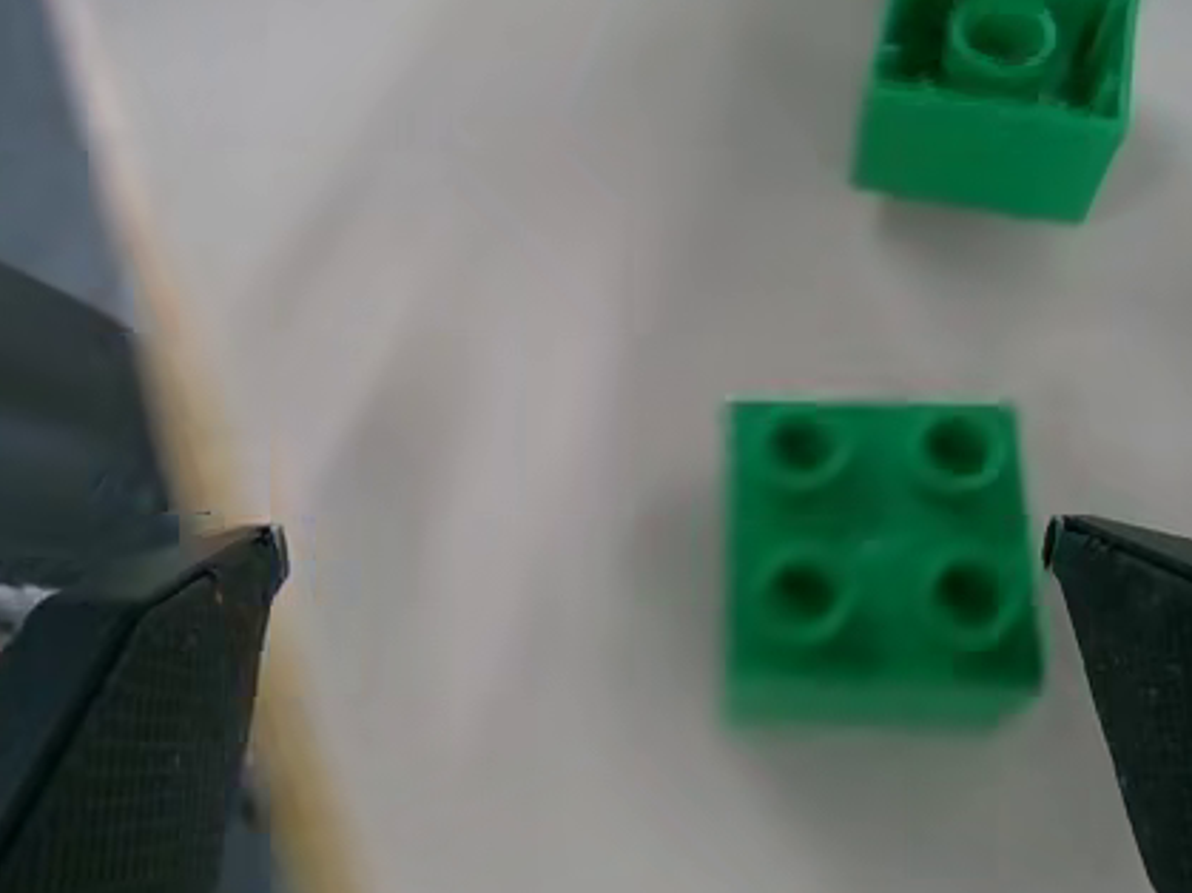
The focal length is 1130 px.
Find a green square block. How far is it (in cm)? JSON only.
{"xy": [877, 590], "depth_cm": 11.1}
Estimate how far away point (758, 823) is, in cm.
11.6
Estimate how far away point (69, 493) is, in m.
0.376
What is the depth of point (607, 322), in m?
0.147
